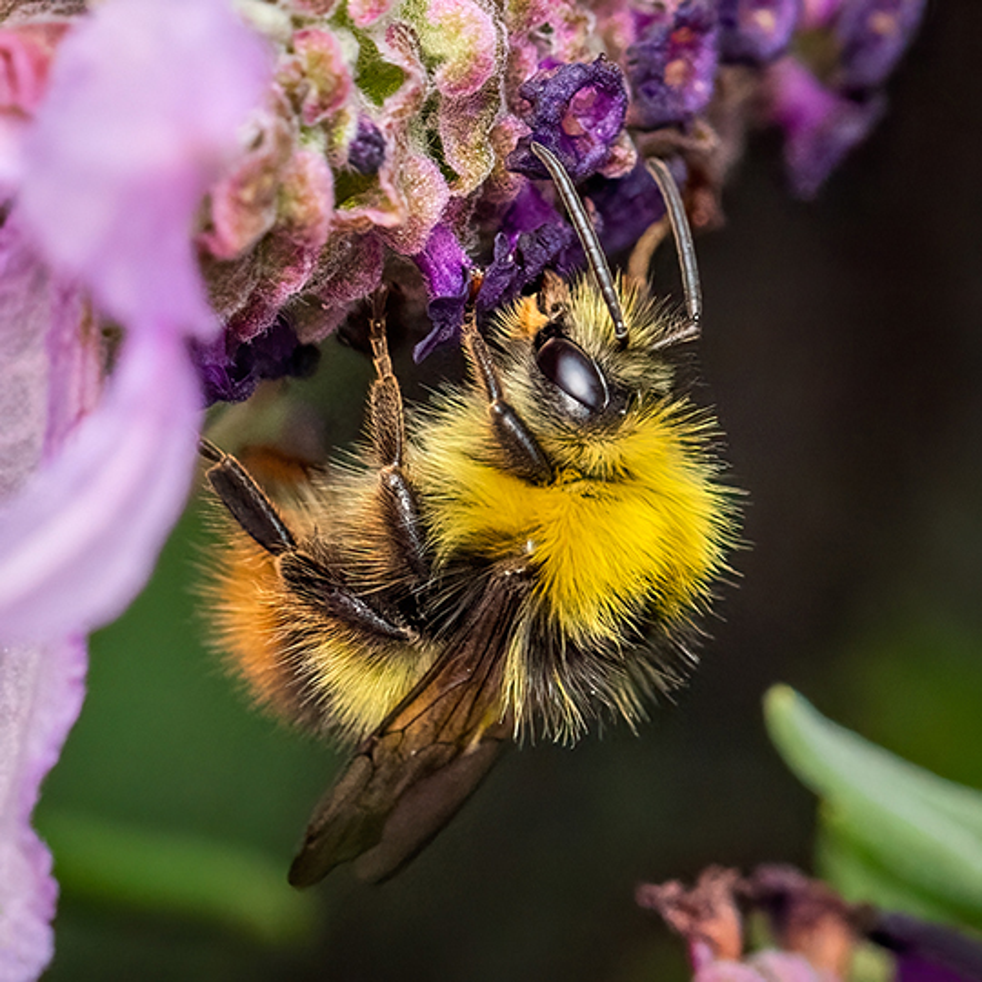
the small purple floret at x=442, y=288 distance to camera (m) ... 0.064
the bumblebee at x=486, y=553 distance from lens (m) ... 0.067
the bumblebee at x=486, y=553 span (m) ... 0.022
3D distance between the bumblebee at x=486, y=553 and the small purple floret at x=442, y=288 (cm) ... 0.8
